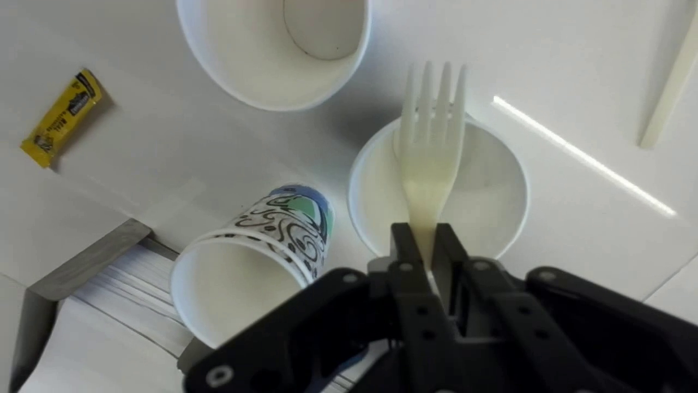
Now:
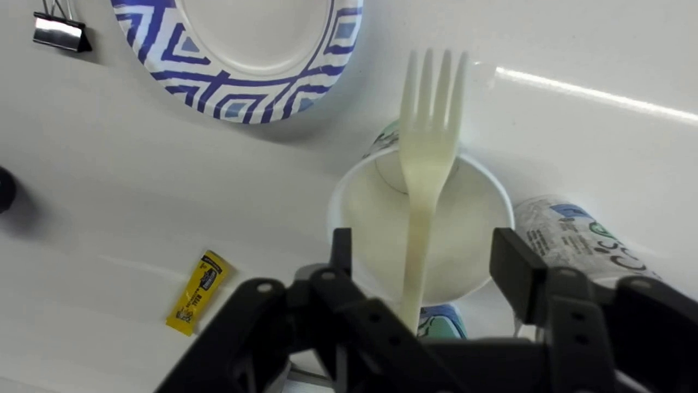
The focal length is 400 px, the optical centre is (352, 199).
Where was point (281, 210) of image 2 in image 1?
[174, 42]
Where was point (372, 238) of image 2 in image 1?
[238, 44]
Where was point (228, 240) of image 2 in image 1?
[111, 63]
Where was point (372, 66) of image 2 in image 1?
out of view
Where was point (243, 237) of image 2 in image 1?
[128, 64]
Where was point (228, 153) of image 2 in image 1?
out of view
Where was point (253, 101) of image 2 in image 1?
out of view
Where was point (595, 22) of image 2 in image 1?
out of view
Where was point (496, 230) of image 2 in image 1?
on the gripper
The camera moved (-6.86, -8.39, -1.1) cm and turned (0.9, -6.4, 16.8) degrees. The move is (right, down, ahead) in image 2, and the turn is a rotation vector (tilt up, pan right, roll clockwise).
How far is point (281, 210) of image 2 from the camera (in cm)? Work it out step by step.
In image 1: (174, 42)
Lens distortion: small
Without the rotation = (174, 42) rotated by (-0.9, 6.4, -16.8) degrees = (191, 105)
Shift in y = 105 − 210 = -105 px
Pixels from centre = 105 − 199 = -94 px
Depth = (focal length × move down − pixels from centre × move ahead) ÷ shift = (400 × (-8.39) − (-94) × (-1.1)) ÷ (-105) = (-3356 − 103.4) ÷ (-105) = -3459.4 ÷ (-105) = 32.9 cm
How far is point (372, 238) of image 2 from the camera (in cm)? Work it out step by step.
In image 1: (238, 44)
Lens distortion: small
Without the rotation = (238, 44) rotated by (-0.9, 6.4, -16.8) degrees = (248, 87)
Shift in y = 87 − 238 = -151 px
Pixels from centre = 87 − 199 = -112 px
Depth = (focal length × move down − pixels from centre × move ahead) ÷ shift = (400 × (-8.39) − (-112) × (-1.1)) ÷ (-151) = (-3356 − 123.2) ÷ (-151) = -3479.2 ÷ (-151) = 23.0 cm
